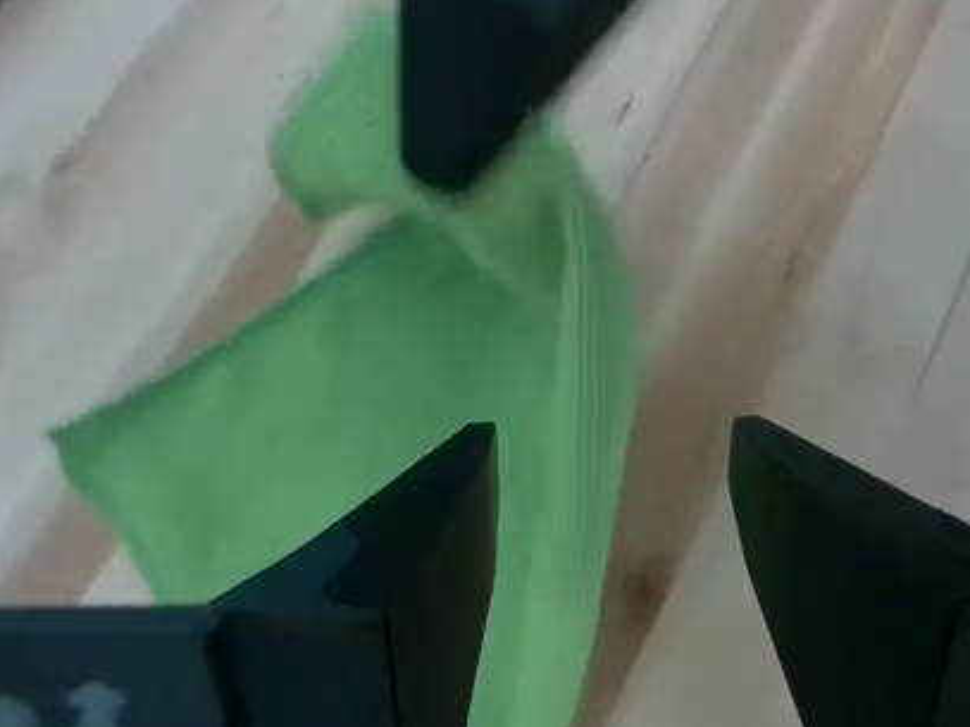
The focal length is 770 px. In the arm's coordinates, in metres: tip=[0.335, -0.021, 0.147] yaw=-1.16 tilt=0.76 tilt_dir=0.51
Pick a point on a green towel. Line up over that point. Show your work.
Green towel: pixel (461, 325)
Where the gripper would land: (613, 563)
Gap right in the picture ~ -0.052 m
Gap up in the picture ~ 0.083 m
Picture right, in the arm's axes = (cos(yaw), sin(yaw)) = (cos(-1.16), sin(-1.16)) = (0.399, -0.917)
Picture up, in the arm's axes = (-sin(yaw), cos(yaw)) = (0.917, 0.399)
Move = gap right * picture right + gap up * picture up = -0.052 * (0.399, -0.917) + 0.083 * (0.917, 0.399) = (0.055, 0.081) m
Goal = tip + move = (0.335, -0.021) + (0.055, 0.081) = (0.390, 0.060) m
Length of the move = sqrt(0.055**2 + 0.081**2) = 0.098 m
Lined up before moving (within 0.02 m)? 0.098 >= 0.02, so no
